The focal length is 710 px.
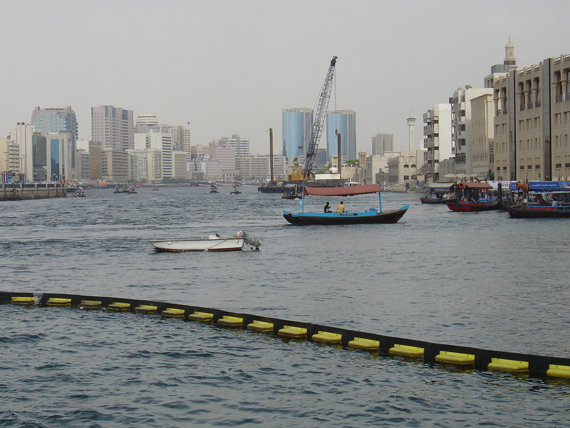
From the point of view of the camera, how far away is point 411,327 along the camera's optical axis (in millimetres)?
24107

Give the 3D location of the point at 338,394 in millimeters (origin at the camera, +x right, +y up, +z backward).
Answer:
(1315, -4460, -17534)

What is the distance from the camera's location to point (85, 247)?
56677mm

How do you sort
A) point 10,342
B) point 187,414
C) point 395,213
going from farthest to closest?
point 395,213 → point 10,342 → point 187,414

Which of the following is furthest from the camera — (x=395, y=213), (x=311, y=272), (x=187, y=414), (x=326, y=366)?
(x=395, y=213)

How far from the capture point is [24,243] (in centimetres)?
6025

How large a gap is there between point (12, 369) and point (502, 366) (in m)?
13.7

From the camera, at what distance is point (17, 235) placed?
69280 mm

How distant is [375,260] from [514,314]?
58.4 feet

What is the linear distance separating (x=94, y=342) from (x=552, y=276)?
76.0 ft

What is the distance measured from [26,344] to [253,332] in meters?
7.48

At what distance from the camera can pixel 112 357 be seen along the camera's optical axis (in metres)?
21.3

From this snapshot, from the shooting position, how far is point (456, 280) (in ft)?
115

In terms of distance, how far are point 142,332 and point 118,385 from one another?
240 inches

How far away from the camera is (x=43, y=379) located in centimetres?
1917

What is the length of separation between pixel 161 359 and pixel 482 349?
30.2ft

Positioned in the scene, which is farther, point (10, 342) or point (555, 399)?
point (10, 342)

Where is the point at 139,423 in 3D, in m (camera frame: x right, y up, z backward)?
(-3.27, -4.72, -15.87)

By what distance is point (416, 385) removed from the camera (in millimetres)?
17992

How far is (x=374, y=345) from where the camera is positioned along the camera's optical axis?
21.2 metres

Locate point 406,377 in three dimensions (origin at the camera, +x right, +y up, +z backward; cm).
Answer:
(319, -430, -1865)

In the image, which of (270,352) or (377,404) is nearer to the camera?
(377,404)
